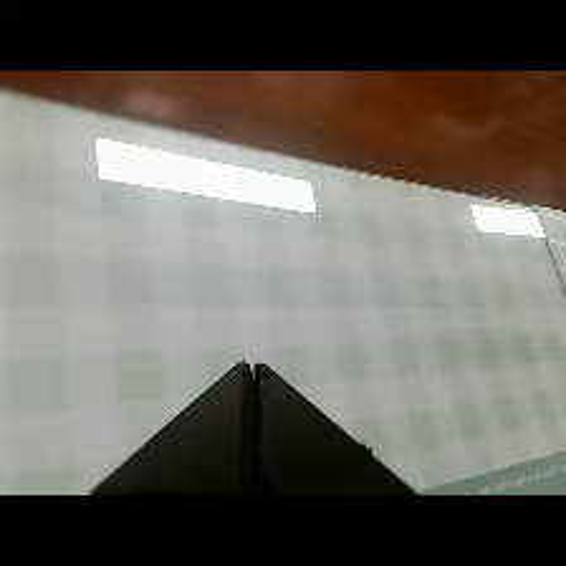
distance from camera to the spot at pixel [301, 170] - 67.8 centimeters
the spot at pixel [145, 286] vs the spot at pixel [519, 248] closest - the spot at pixel [145, 286]
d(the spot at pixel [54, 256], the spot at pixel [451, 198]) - 56.4 centimeters
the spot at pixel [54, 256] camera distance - 47.6 centimeters
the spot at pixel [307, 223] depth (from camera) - 65.2 centimeters
